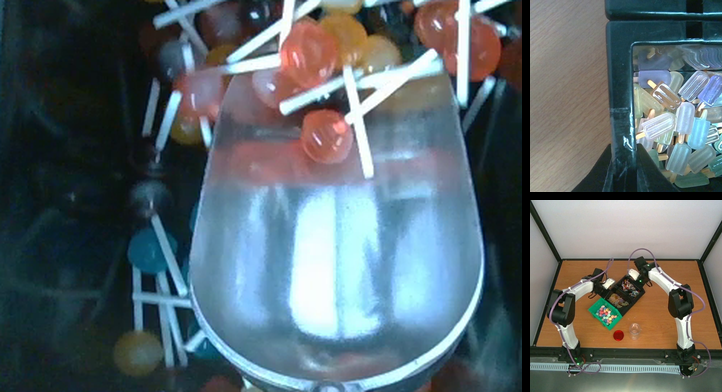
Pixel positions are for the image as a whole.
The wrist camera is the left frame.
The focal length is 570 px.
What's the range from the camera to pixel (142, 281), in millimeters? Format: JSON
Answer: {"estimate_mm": 164}
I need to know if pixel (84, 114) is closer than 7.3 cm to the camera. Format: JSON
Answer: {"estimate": false}
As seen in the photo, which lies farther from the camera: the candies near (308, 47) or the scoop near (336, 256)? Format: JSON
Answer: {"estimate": "candies"}
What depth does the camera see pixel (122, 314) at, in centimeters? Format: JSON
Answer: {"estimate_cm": 15.9}
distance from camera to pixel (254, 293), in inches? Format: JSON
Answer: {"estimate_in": 4.5}
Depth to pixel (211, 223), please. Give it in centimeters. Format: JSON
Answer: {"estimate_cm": 12.5}
